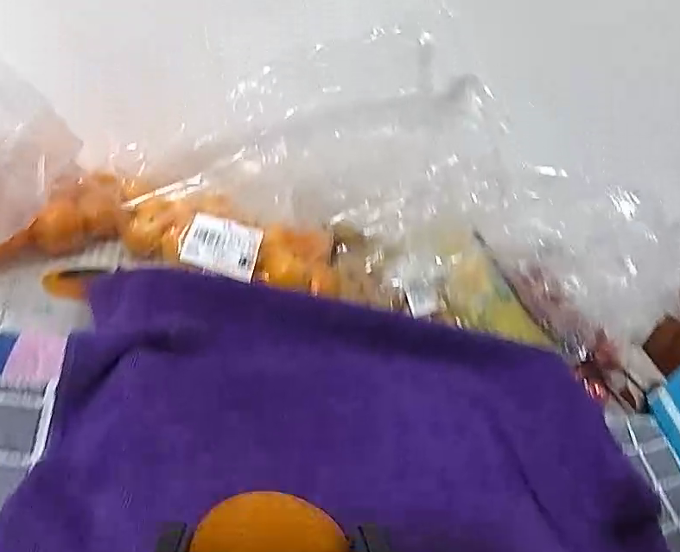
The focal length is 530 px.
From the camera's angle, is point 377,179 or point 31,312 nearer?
point 31,312

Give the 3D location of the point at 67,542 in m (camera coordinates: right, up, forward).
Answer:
(-0.092, -0.087, 0.146)

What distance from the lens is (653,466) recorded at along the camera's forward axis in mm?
390

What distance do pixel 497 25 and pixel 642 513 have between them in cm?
40.9

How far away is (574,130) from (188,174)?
1.263 ft

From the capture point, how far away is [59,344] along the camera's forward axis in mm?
272

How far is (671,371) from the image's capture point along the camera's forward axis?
689 mm

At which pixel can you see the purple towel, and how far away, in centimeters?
(323, 425), 29.4 centimeters

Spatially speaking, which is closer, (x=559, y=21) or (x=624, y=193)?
(x=624, y=193)

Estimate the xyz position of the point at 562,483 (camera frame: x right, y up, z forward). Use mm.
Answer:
(158, -132, 323)

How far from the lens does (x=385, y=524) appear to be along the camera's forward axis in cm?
24.8

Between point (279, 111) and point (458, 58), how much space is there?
0.181 meters

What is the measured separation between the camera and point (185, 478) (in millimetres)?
205

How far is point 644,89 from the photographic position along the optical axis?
49.8cm

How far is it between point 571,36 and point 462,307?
0.300m

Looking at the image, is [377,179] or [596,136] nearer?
[377,179]

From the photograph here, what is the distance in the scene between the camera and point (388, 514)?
10.03 inches

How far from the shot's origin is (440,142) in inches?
17.56
